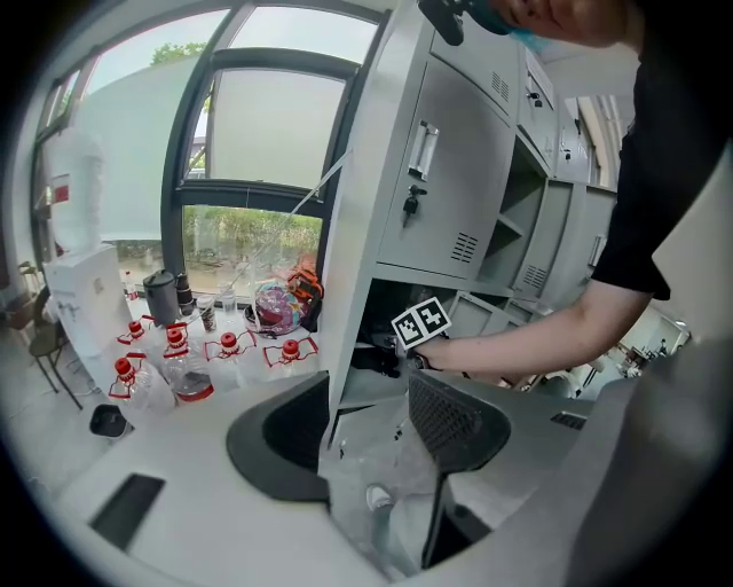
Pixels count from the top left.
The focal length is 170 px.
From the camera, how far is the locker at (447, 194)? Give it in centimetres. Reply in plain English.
Measured from the camera, the locker at (447, 194) is 30.1 cm away.
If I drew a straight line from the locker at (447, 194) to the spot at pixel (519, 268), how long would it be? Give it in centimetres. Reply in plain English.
The straight-line distance between the locker at (447, 194) and the spot at pixel (519, 268) is 46.6 cm.
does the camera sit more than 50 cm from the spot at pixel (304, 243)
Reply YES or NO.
YES
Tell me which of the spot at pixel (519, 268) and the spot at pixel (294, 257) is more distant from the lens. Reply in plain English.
Given the spot at pixel (519, 268) and the spot at pixel (294, 257), the farther one from the lens is the spot at pixel (294, 257).
